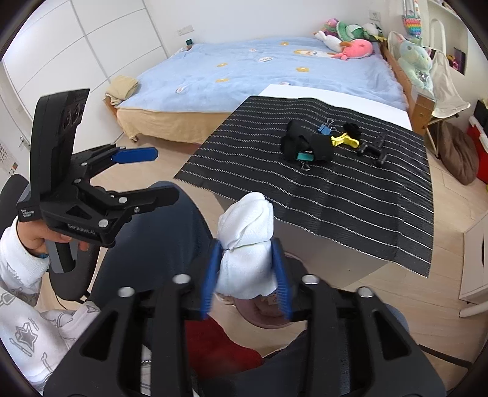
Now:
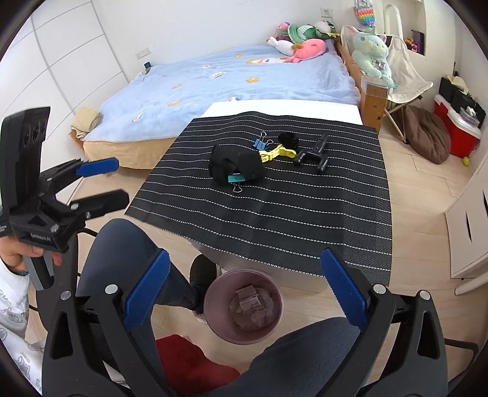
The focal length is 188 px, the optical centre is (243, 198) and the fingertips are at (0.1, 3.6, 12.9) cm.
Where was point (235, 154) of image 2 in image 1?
[308, 134]
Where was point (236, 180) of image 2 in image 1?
[305, 158]
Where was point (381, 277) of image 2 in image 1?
[423, 267]
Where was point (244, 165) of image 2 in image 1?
[315, 145]
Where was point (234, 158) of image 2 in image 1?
[307, 136]
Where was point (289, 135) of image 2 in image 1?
[354, 126]
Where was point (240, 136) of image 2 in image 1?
[304, 119]
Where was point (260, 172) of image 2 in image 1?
[330, 154]
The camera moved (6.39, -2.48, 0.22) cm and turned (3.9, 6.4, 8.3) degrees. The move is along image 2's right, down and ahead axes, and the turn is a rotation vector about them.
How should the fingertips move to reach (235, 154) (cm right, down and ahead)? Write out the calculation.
Match in image 1: (308, 134)
Lens distortion: too large to triangulate
Depth: about 25.7 cm
Right of the camera = (x - centre x) * depth / focal length = (235 - 243) * 25.7 / 188 = -1.1 cm
Down from the camera = (y - centre y) * depth / focal length = (154 - 198) * 25.7 / 188 = -6.0 cm
Offset = (right, down, depth) - fingertips = (-1.1, -6.0, 25.7) - (0.1, 3.6, 12.9) = (-1.2, -9.6, 12.8) cm
Is that point where the fingertips would close? no
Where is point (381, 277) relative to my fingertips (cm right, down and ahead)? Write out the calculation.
Match in image 1: (423, 267)
Lens distortion: too large to triangulate
Depth: about 15.8 cm
Right of the camera: about 15.7 cm
Down from the camera: about 9.0 cm
Offset = (right, down, depth) - fingertips = (15.7, 9.0, 15.8) - (0.1, 3.6, 12.9) = (15.6, 5.4, 2.9) cm
Is that point where the fingertips would close? no
